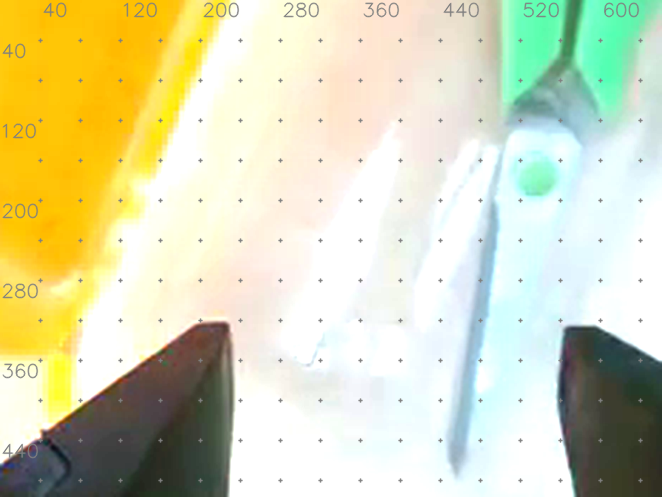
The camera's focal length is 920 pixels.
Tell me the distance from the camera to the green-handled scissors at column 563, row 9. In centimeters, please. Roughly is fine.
Approx. 20 centimeters.

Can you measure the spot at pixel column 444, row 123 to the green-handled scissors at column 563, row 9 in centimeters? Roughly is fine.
Approx. 4 centimeters.

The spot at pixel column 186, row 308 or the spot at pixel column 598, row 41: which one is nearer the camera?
The spot at pixel column 598, row 41.

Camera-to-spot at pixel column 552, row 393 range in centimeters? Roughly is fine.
Approx. 23 centimeters.

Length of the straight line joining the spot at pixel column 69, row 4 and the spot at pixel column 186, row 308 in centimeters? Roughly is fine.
Approx. 8 centimeters.

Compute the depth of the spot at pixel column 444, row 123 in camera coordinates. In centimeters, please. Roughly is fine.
Approx. 22 centimeters.

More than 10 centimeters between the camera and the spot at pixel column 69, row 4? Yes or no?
Yes.

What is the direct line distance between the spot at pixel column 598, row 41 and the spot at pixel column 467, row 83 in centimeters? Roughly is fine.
Approx. 3 centimeters.

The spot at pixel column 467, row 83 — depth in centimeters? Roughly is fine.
Approx. 21 centimeters.

